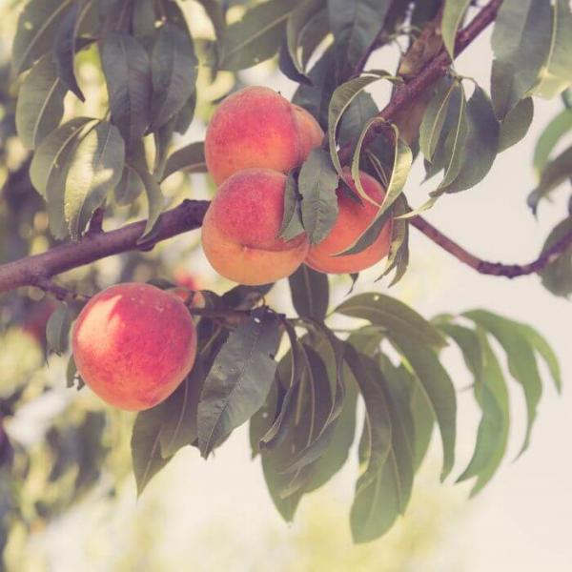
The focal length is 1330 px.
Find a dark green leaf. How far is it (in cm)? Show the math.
Pixel: (486, 402)
Edge pixels: (477, 332), (488, 480)
Apparent size = sqrt((488 - 477)**2 + (480 - 332)**2) = 148 px
Physical size ~ 9.3 cm
Distance = focal length * physical size / apparent size = 1330 * 9.3 / 148 = 83.6 cm
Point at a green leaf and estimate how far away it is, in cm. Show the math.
Pixel: (386, 474)
Edge pixels: (377, 365), (377, 537)
Apparent size = 537 - 365 = 172 px
Physical size ~ 10.4 cm
Distance = focal length * physical size / apparent size = 1330 * 10.4 / 172 = 80.4 cm
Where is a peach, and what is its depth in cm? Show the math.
Pixel: (133, 345)
Edge pixels: (117, 406), (150, 285)
Apparent size = sqrt((150 - 117)**2 + (406 - 285)**2) = 125 px
Physical size ~ 6.7 cm
Distance = focal length * physical size / apparent size = 1330 * 6.7 / 125 = 71.3 cm
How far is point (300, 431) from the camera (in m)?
0.765
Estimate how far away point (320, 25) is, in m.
0.854
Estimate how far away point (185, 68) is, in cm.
79.1
